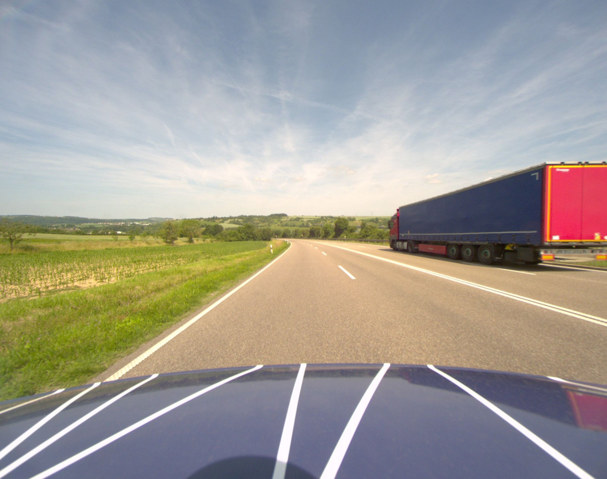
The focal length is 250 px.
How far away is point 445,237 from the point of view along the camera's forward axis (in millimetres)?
15018

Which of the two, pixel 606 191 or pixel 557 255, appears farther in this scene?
pixel 557 255

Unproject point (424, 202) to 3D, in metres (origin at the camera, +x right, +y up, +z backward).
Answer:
(8.64, 2.64, -17.61)

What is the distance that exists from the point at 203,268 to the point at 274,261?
534 cm

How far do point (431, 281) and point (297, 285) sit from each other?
4.65m

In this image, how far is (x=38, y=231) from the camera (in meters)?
34.0

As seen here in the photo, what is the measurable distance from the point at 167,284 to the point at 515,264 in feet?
44.5

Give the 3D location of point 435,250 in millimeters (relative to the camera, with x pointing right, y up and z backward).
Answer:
(8689, -739, -16291)

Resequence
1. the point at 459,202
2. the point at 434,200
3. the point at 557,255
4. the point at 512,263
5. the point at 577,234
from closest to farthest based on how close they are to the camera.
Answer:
the point at 577,234, the point at 557,255, the point at 512,263, the point at 459,202, the point at 434,200

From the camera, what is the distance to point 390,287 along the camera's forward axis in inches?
307

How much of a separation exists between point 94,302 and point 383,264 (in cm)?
1222

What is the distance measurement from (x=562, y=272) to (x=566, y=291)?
14.7 feet

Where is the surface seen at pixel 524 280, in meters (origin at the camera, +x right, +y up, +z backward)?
(7.52, -1.40, -8.38)

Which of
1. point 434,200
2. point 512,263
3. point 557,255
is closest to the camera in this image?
point 557,255

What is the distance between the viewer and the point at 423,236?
1784 centimetres

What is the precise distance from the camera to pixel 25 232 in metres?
33.8

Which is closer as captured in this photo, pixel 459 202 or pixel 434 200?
pixel 459 202

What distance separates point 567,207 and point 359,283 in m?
7.13

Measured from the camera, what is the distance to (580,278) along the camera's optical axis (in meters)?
8.55

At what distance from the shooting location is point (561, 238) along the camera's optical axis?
27.0 ft

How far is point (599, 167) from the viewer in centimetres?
695

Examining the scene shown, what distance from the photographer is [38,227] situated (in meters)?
34.3

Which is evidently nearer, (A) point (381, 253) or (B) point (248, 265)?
(B) point (248, 265)
